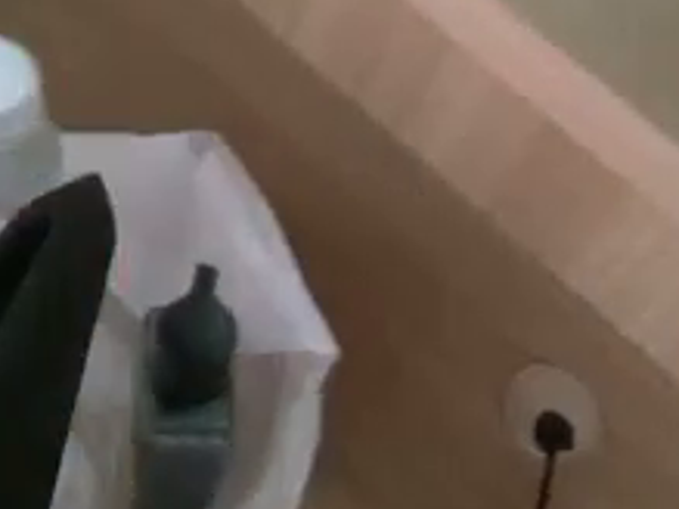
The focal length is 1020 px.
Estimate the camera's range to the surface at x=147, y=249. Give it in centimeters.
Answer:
Estimated at 46.5 cm.
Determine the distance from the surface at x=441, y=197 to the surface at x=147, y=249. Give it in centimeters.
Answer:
It's about 19.2 cm.
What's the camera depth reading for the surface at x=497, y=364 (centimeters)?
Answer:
Roughly 54.9 cm.
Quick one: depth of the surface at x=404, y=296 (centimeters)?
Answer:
Close to 56.0 cm.
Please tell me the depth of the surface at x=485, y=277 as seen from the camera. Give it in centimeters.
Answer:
About 57.5 cm.
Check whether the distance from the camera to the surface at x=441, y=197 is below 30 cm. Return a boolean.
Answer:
False
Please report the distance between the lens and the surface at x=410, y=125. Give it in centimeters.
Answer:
The camera is 57.5 cm from the surface at x=410, y=125.
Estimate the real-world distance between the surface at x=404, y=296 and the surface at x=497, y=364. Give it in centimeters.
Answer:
It's about 6.3 cm.
